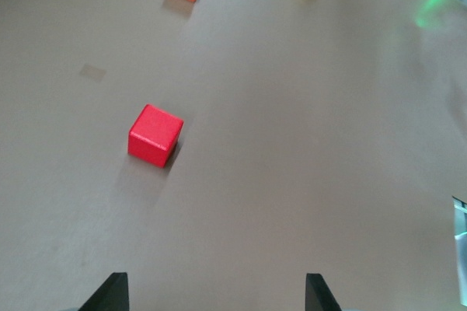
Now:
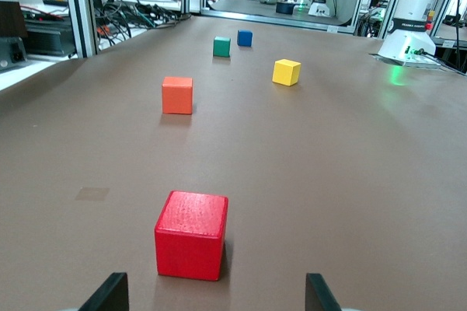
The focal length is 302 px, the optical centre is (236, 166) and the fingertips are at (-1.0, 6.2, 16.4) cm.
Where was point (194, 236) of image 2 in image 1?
[152, 144]
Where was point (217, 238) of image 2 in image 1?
[166, 150]
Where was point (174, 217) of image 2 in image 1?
[143, 126]
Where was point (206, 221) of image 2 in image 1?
[163, 136]
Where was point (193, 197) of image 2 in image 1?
[159, 115]
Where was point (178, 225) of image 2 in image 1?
[144, 133]
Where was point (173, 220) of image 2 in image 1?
[142, 128]
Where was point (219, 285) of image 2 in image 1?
[163, 170]
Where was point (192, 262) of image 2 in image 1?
[149, 155]
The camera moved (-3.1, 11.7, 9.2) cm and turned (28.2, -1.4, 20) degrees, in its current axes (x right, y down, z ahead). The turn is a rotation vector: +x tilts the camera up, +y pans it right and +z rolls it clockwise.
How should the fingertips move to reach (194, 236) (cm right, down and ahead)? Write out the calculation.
Same point in image 1: (152, 144)
Lens distortion: small
Without the rotation = (152, 144) rotated by (-28.2, 1.4, -20) degrees = (176, 331)
Parallax in y = 331 - 236 = 95 px
Pixels from centre = 331 - 166 = 165 px
Depth = (focal length · move down - pixels from centre · move ahead) / parallax = (302 · 11.7 - 165 · 9.2) / 95 = (3533.4 - 1518) / 95 = 2015.4 / 95 = 21.2 cm
Right of the camera = (x - centre x) · depth / focal length = (194 - 236) · 21.2 / 302 = -2.9 cm
Down from the camera = (y - centre y) · depth / focal length = (236 - 166) · 21.2 / 302 = 4.9 cm
Offset = (right, down, depth) - fingertips = (-2.9, 4.9, 21.2) - (-1.0, 6.2, 16.4) = (-1.9, -1.3, 4.8) cm
Between the fingers? no
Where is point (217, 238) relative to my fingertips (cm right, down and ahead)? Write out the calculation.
Same point in image 1: (166, 150)
Lens distortion: small
Without the rotation = (166, 150) rotated by (-28.2, 1.4, -20) degrees = (192, 333)
Parallax in y = 333 - 238 = 95 px
Pixels from centre = 333 - 166 = 167 px
Depth = (focal length · move down - pixels from centre · move ahead) / parallax = (302 · 11.7 - 167 · 9.2) / 95 = (3533.4 - 1536.4) / 95 = 1997 / 95 = 21.0 cm
Right of the camera = (x - centre x) · depth / focal length = (217 - 236) · 21.0 / 302 = -1.3 cm
Down from the camera = (y - centre y) · depth / focal length = (238 - 166) · 21.0 / 302 = 5.0 cm
Offset = (right, down, depth) - fingertips = (-1.3, 5.0, 21.0) - (-1.0, 6.2, 16.4) = (-0.3, -1.2, 4.6) cm
Between the fingers? no
